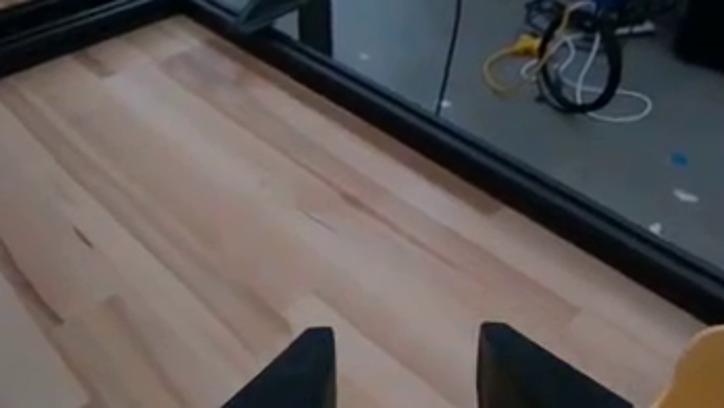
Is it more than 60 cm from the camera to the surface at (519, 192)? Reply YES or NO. NO
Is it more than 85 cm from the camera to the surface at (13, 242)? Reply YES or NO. NO
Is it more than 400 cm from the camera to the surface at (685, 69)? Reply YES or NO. NO
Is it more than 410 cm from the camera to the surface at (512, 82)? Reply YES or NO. NO
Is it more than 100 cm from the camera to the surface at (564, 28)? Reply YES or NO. YES
